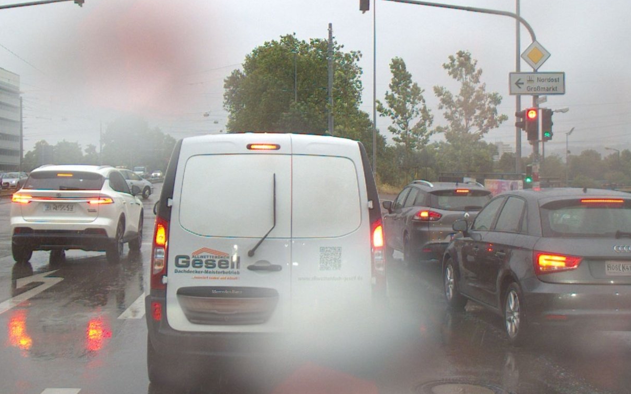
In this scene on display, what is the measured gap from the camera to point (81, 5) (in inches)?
880

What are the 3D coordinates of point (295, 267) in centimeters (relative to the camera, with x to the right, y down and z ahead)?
(-14, 46, 576)

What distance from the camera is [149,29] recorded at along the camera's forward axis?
5664 mm

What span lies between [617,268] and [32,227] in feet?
32.2

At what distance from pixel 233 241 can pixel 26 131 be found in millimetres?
9371

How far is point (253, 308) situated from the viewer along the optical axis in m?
5.69

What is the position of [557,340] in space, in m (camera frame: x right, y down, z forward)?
(2.09, 1.19, 7.43)

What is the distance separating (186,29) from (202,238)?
1341 mm

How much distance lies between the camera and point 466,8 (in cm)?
2321

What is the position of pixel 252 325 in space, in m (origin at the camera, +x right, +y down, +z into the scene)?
(-0.43, 0.82, 5.70)

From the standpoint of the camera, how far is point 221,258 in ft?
18.8

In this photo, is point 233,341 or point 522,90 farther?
point 522,90

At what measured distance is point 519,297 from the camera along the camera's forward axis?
7947 millimetres

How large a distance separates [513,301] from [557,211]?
892 millimetres

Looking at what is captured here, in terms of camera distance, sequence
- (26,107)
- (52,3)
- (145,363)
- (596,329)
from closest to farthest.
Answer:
(145,363), (596,329), (26,107), (52,3)

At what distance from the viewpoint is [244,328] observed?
18.7 feet

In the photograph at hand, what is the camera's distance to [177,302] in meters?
5.72

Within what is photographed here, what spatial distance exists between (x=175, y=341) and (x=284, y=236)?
3.25ft

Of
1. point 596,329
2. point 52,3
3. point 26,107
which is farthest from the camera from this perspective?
point 52,3

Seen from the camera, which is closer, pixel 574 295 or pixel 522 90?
pixel 574 295

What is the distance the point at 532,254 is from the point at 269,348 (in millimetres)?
3044

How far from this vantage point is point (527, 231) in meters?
7.62

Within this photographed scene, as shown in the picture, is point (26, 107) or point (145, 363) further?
point (26, 107)
